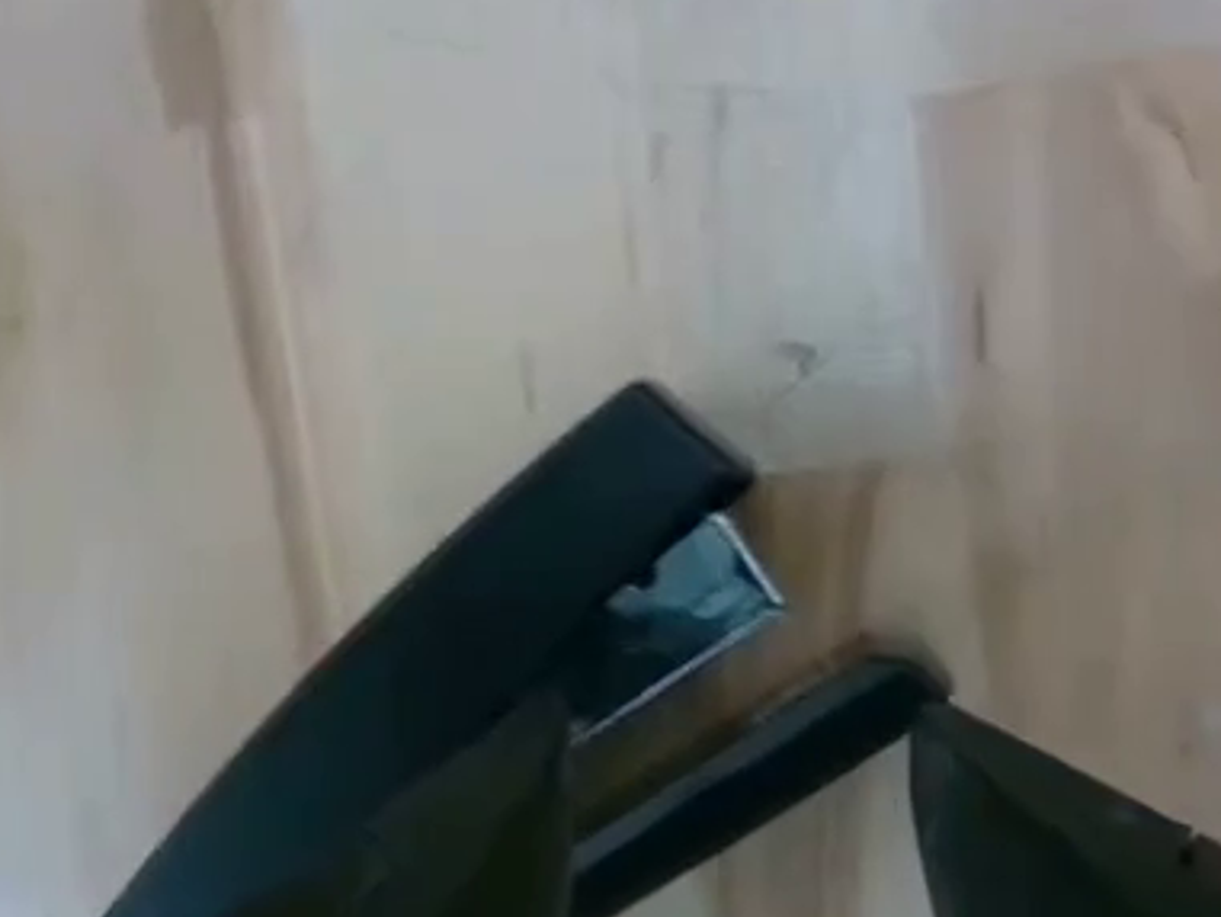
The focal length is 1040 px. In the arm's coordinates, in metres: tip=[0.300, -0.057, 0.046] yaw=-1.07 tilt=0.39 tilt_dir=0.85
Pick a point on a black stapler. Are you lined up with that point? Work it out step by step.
Black stapler: pixel (648, 581)
Where the gripper would land: (759, 705)
Gap right in the picture ≈ -0.015 m
Gap up in the picture ≈ 0.018 m
Picture right, in the arm's axes = (cos(yaw), sin(yaw)) = (cos(-1.07), sin(-1.07)) = (0.480, -0.877)
Picture up, in the arm's axes = (-sin(yaw), cos(yaw)) = (0.877, 0.480)
Move = gap right · picture right + gap up · picture up = -0.015 · (0.480, -0.877) + 0.018 · (0.877, 0.480) = (0.009, 0.022) m
Goal = tip + move = (0.300, -0.057) + (0.009, 0.022) = (0.309, -0.035) m
Distance to move = √(0.009² + 0.022²) = 0.024 m
Lined up (within 0.02 m)? 0.024 ≥ 0.02, so no
